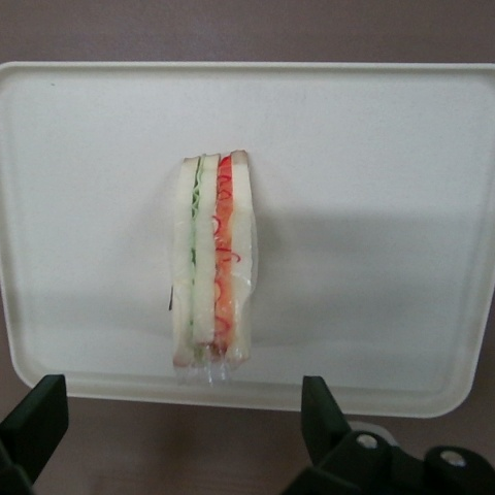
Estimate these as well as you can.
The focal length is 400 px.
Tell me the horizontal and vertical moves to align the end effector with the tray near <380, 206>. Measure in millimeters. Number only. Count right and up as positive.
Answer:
132, 64
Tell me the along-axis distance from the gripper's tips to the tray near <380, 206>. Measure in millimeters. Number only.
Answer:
139
